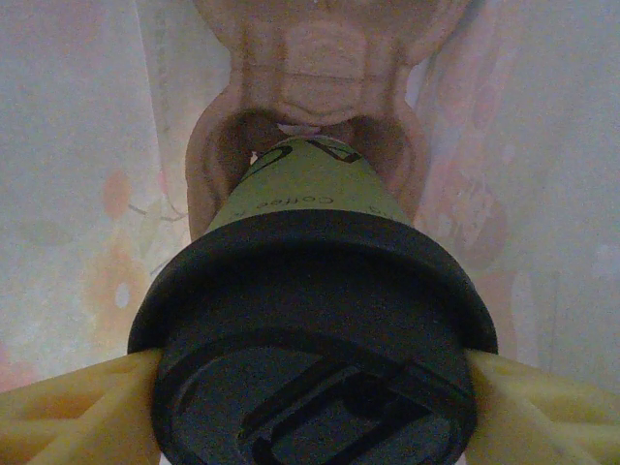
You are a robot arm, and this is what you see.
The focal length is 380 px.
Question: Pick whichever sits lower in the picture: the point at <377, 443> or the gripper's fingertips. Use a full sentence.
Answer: In the picture, the point at <377, 443> appears lower than the gripper's fingertips.

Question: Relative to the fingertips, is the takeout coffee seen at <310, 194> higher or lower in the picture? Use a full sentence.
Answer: In the picture, the takeout coffee seen at <310, 194> appears higher than the fingertips.

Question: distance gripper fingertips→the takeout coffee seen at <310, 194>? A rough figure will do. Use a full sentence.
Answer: Right now, the takeout coffee seen at <310, 194> is 0.04 m from the gripper tips.

